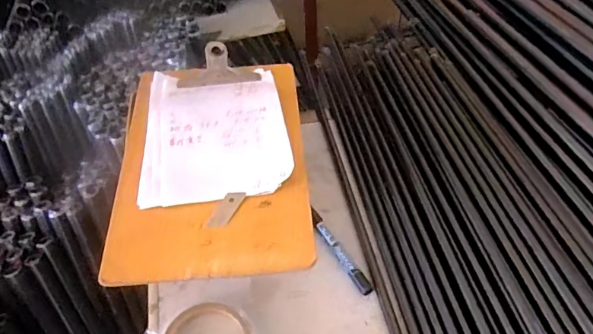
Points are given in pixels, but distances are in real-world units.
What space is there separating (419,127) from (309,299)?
11.09 inches

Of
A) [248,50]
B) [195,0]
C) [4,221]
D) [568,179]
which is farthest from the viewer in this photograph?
[248,50]

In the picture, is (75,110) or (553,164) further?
(75,110)

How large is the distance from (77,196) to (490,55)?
659 mm

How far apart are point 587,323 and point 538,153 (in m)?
0.23

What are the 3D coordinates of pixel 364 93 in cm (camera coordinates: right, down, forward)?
(10.1, -10.8, 69.3)

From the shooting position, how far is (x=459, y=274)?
0.50m

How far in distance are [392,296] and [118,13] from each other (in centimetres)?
61.9

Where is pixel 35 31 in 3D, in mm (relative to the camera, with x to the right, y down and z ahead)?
(-424, -220, 753)

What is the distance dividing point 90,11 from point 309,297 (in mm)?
637

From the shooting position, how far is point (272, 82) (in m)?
0.56

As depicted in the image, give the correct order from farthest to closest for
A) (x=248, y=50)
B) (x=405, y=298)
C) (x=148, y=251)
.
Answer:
1. (x=248, y=50)
2. (x=405, y=298)
3. (x=148, y=251)

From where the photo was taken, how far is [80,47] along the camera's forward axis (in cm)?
75.0

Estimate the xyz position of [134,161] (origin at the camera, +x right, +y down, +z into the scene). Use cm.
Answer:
(-16.9, -0.6, 48.5)

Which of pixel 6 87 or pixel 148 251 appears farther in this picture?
pixel 6 87

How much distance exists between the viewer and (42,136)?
27.60 inches

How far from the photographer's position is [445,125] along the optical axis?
0.63 m

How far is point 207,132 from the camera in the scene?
50.9 cm

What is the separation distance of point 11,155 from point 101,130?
0.535 ft

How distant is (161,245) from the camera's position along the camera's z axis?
0.42m

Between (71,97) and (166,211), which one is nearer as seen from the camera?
(166,211)

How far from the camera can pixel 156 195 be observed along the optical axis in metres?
0.46

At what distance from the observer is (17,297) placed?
24.61 inches
